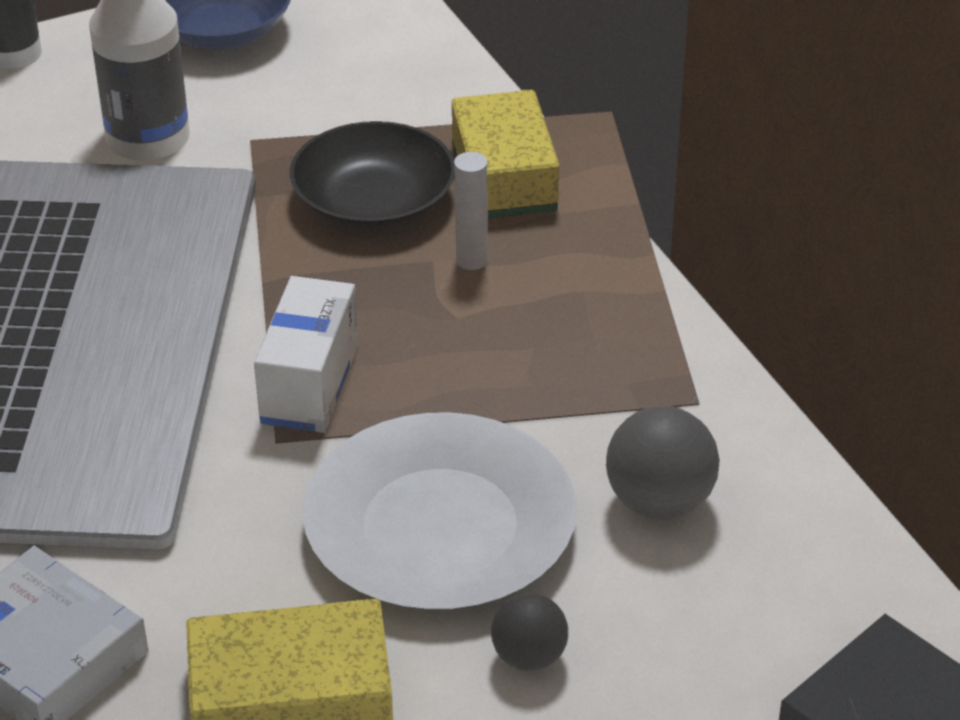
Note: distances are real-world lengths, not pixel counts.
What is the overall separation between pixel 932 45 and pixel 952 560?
0.464 metres

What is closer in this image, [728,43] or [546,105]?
[728,43]

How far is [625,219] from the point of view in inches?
58.82

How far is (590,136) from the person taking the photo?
1.567 meters

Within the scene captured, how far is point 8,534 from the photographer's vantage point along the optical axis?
1.259 meters

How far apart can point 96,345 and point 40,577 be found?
0.706ft

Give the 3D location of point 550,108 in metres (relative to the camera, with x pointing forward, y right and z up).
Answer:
(2.714, 0.089, 0.316)

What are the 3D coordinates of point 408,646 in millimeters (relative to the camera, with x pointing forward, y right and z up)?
(1208, -40, -160)

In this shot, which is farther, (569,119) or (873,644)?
(569,119)

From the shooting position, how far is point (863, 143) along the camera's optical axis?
178.3cm

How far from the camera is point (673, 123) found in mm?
2689

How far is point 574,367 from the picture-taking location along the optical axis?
4.527 feet

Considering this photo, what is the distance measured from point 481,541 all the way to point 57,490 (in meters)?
0.254

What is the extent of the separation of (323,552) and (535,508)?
13.0 cm

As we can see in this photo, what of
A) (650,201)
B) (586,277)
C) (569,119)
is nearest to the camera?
(586,277)

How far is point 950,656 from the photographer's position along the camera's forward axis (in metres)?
1.201

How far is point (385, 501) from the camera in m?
1.287
